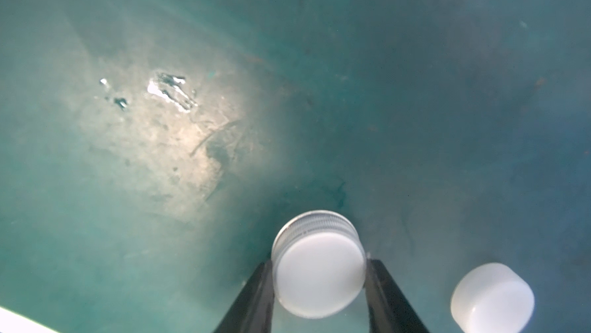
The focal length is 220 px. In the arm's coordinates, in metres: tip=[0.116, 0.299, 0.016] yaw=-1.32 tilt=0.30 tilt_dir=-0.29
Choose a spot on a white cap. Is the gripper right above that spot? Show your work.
White cap: pixel (319, 282)
Spot straight below the gripper: (313, 276)
Error right in the image ≈ 0.001 m
Error up in the image ≈ 0.003 m
Image right, in the arm's axes = (cos(yaw), sin(yaw)) = (cos(-1.32), sin(-1.32)) = (0.248, -0.969)
Image up, in the arm's axes = (-sin(yaw), cos(yaw)) = (0.969, 0.248)
Move = error right * image right + error up * image up = 0.001 * (0.248, -0.969) + 0.003 * (0.969, 0.248) = (0.003, 0.000) m
Goal = tip + move = (0.116, 0.299) + (0.003, 0.000) = (0.119, 0.299) m
Distance to move = sqrt(0.003^2 + 0.000^2) = 0.003 m
Lined up (within 0.02 m)? 0.003 < 0.02, so yes
